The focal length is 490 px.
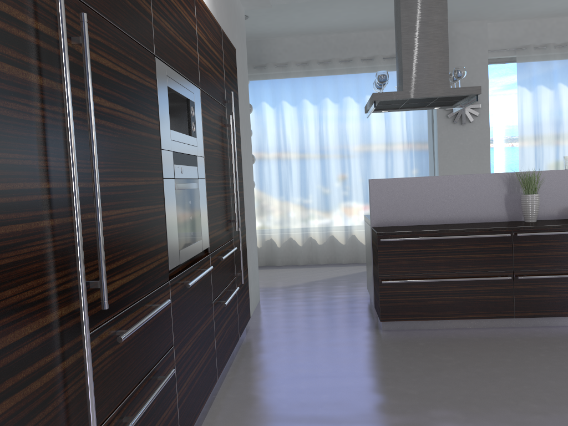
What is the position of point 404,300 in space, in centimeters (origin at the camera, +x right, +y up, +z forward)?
(102, -74, 415)

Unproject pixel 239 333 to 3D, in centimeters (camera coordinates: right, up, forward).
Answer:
(-35, -95, 389)

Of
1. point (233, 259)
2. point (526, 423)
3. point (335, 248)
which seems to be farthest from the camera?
point (335, 248)

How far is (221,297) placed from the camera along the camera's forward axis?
3.29 meters

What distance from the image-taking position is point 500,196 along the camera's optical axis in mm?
4484

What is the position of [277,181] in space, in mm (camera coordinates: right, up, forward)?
(-106, 489, 7549)

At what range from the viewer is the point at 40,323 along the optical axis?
122 cm

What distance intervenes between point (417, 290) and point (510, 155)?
4.35 m

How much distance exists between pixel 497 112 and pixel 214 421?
652 centimetres

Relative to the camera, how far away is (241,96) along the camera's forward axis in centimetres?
486

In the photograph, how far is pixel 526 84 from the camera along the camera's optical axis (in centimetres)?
720

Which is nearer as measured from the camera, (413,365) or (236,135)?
(413,365)

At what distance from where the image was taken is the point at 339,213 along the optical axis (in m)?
7.53

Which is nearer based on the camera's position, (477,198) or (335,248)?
(477,198)

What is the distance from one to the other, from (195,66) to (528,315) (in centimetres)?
329

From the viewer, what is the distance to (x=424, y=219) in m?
4.55

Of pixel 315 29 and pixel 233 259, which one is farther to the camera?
pixel 315 29

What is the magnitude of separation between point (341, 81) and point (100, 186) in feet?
20.7

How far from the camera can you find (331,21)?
685 centimetres

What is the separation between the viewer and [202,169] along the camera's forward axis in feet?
9.61

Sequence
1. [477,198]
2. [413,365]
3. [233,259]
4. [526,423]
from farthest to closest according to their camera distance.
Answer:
1. [477,198]
2. [233,259]
3. [413,365]
4. [526,423]

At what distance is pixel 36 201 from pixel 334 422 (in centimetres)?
206

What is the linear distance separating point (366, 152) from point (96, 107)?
244 inches
